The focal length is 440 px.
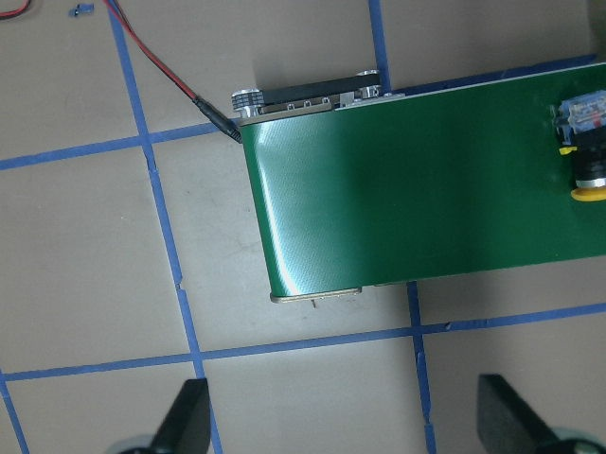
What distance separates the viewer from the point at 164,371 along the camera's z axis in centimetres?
49.3

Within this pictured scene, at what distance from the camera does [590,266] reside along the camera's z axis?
43.0cm

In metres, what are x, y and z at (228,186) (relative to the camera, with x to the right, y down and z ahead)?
(-0.077, -0.042, 0.441)

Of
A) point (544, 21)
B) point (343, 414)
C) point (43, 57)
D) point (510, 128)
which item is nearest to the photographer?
point (510, 128)

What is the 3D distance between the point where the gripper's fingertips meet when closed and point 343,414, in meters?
0.361

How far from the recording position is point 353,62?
1.332 feet

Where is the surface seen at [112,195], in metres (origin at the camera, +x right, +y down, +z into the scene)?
(-0.199, -0.034, 0.452)

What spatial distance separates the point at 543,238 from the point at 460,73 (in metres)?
0.165

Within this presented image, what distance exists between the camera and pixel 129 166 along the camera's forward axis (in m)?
0.444

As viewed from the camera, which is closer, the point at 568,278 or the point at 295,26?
the point at 295,26

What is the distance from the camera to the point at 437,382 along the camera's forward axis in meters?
0.470

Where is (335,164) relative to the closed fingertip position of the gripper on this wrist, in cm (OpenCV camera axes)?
(1.2, -11.0, 19.7)

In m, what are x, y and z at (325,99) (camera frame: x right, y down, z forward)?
(0.016, -0.104, 0.354)

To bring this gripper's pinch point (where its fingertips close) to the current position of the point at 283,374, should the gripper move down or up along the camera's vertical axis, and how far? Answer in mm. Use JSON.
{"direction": "down", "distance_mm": 102}

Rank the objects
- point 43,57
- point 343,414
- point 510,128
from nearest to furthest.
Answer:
1. point 510,128
2. point 43,57
3. point 343,414

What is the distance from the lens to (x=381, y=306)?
1.497 feet

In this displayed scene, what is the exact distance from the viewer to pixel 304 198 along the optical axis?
0.365 metres

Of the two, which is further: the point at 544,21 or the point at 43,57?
the point at 43,57

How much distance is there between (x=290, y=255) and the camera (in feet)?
1.232

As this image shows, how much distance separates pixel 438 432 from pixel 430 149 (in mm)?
321

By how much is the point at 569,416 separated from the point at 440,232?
282 mm

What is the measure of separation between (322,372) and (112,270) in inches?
9.92

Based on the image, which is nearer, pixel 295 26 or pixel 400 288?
pixel 295 26

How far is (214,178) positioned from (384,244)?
185 millimetres

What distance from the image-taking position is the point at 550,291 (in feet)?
1.440

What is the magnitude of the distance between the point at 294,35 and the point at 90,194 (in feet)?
0.854

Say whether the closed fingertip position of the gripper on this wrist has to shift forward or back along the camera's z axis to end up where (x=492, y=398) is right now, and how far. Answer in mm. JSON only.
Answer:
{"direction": "back", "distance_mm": 28}
